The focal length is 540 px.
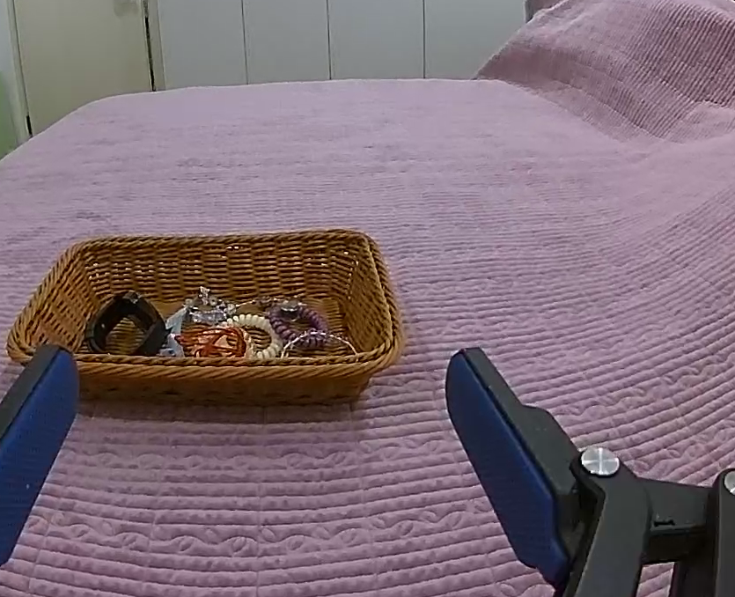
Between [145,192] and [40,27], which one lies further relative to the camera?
[40,27]

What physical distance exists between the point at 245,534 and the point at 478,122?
1.003m

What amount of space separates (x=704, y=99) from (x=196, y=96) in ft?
4.171

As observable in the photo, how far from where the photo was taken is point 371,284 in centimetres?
43.4

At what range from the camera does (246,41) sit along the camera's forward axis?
2.009 metres

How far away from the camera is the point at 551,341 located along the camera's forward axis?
0.469m

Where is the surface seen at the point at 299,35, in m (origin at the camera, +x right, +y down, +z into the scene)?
(-0.255, -1.072, 2.022)

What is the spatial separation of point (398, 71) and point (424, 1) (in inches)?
12.89

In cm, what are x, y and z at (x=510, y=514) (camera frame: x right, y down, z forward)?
(2.7, 4.0, 9.2)

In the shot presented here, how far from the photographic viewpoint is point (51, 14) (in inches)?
87.52

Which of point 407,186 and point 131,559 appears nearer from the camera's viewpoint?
point 131,559

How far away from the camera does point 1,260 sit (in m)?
0.541

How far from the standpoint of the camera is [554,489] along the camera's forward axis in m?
0.084

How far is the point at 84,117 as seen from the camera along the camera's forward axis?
1.168 m

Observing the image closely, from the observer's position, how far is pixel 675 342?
1.430 feet

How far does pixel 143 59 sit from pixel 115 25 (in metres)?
0.247

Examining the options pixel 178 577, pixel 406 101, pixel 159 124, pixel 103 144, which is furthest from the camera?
pixel 406 101

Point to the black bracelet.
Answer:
[114, 314]

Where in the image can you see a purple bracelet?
[300,322]
